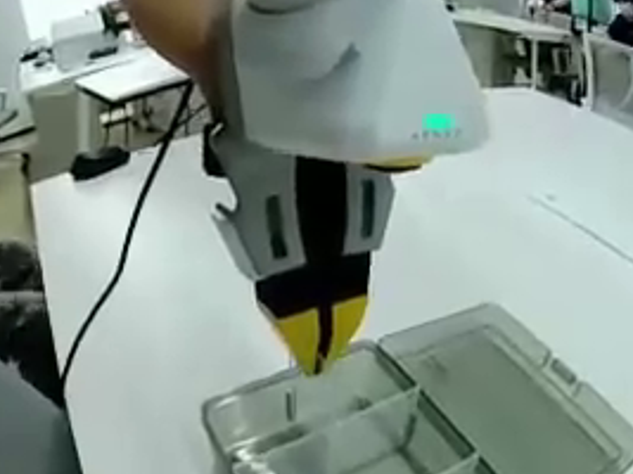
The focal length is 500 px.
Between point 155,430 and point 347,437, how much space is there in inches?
5.31

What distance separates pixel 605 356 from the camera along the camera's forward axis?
0.362 metres

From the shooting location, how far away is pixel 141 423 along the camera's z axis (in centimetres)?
30.5

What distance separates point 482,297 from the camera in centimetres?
43.0

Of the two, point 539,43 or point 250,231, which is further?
point 539,43

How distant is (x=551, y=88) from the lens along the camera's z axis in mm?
4057

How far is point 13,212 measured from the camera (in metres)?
2.590

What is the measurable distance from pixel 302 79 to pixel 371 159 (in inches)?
1.09

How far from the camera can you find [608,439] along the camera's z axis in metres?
0.266

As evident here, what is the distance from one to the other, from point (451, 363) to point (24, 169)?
145.75 inches

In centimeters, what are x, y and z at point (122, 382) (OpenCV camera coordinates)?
(-14.3, 10.6, 33.8)

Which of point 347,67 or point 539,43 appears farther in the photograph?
point 539,43

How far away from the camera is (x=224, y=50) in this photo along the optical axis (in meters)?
0.167

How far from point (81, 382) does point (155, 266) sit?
16.6 centimetres

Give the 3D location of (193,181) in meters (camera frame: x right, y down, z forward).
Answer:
(-0.165, -0.079, 0.674)

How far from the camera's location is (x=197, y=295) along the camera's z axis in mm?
437

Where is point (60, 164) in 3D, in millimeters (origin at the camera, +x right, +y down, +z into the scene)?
(-1359, -450, 2476)

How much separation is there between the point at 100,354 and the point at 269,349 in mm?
137

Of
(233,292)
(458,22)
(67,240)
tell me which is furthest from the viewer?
(458,22)

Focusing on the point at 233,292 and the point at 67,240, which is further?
the point at 67,240

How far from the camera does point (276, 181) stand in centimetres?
19.3

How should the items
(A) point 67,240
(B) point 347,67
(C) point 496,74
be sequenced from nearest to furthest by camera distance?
1. (B) point 347,67
2. (A) point 67,240
3. (C) point 496,74

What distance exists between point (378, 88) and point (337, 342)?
0.476 ft
